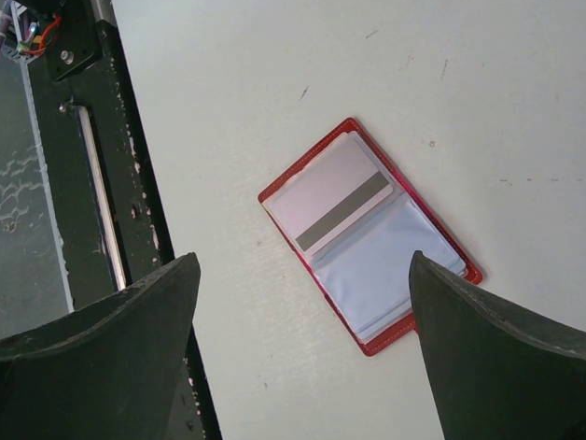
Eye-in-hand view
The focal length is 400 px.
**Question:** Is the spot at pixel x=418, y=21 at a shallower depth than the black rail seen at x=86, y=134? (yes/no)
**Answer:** yes

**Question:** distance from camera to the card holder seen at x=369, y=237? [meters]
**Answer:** about 0.300 meters

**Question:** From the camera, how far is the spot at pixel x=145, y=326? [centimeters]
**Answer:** about 10.0 centimeters

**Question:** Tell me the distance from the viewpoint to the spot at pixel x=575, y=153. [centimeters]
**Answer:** about 26.2 centimeters

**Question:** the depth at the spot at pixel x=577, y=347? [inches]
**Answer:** about 2.6 inches

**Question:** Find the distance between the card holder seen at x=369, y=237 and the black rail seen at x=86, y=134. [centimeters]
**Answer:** about 32.5 centimeters

